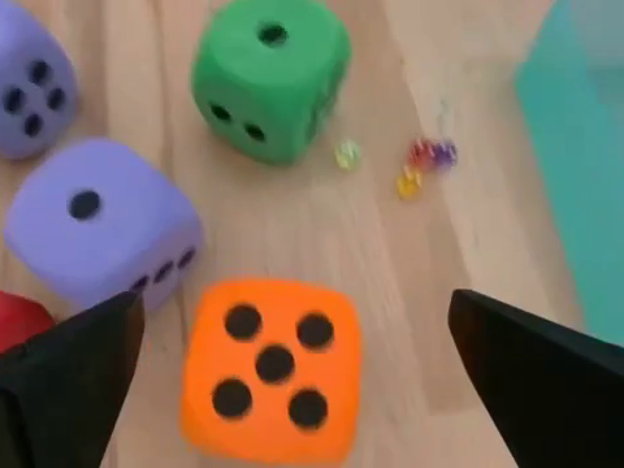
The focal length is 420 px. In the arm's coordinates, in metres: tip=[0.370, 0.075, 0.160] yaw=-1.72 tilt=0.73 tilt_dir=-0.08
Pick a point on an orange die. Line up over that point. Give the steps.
Orange die: at (273, 371)
Spot straight below the gripper: (290, 346)
Offset right in the image ≈ -0.007 m
Offset up in the image ≈ -0.011 m
Image right, in the arm's axes = (cos(yaw), sin(yaw)) = (cos(-1.72), sin(-1.72)) = (-0.149, -0.989)
Image up, in the arm's axes = (-sin(yaw), cos(yaw)) = (0.989, -0.149)
Move = offset right × image right + offset up × image up = -0.007 × (-0.149, -0.989) + (-0.011) × (0.989, -0.149) = (-0.010, 0.009) m
Goal = tip + move = (0.370, 0.075) + (-0.010, 0.009) = (0.360, 0.084) m
Length of the move = √((-0.010)² + 0.009²) = 0.013 m
Lined up before the move (within 0.02 m)? 0.013 < 0.02, so yes
